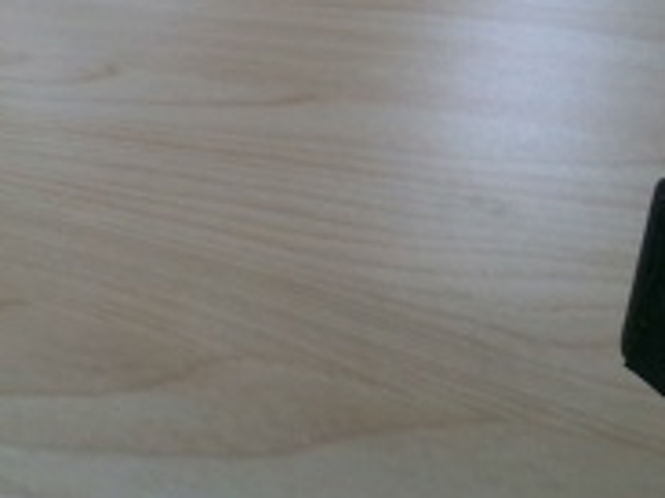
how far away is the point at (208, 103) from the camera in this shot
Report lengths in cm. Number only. 24
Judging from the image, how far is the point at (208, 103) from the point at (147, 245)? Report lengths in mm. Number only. 60
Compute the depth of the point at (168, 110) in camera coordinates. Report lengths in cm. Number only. 23
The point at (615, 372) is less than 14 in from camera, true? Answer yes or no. Yes
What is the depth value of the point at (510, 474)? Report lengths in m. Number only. 0.16
